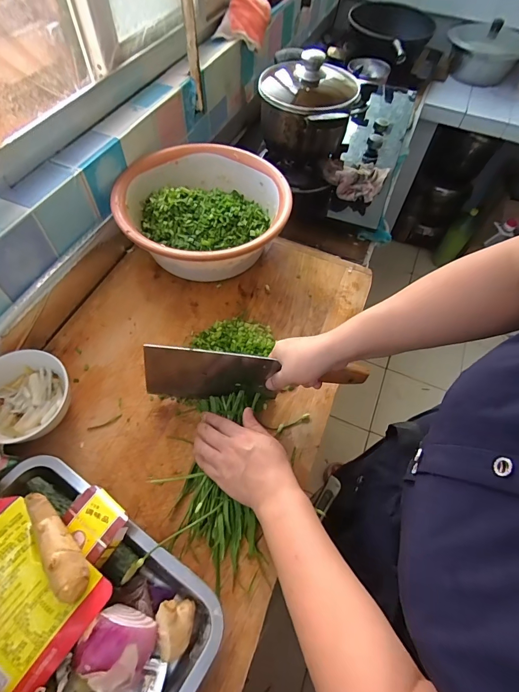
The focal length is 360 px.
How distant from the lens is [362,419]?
4.553 ft

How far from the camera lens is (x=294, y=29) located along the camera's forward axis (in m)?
1.110

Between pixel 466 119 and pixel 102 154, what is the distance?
135.1 centimetres

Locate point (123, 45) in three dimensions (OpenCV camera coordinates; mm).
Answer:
(-234, -515, 610)

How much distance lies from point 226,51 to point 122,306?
0.669 meters

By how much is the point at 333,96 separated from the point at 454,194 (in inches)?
48.45

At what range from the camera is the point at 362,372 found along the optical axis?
47.5cm

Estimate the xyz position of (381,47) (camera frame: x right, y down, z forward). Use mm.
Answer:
(468, -1145, 1363)

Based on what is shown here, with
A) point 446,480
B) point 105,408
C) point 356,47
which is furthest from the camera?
point 356,47

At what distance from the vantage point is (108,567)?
0.370 m

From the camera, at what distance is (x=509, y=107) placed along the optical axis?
1.298 metres

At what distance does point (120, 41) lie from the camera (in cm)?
61.4

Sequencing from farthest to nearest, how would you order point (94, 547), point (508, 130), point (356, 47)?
1. point (356, 47)
2. point (508, 130)
3. point (94, 547)

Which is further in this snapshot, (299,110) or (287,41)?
(287,41)

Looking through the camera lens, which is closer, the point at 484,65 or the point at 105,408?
the point at 105,408

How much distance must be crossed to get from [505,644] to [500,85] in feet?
5.999

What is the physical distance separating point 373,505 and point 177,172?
65.3 cm

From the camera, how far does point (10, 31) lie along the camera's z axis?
0.427 meters

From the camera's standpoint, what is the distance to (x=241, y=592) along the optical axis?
1.319ft

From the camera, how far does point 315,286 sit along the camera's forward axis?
2.143 ft

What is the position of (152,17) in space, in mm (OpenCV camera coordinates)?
(-197, -607, 658)
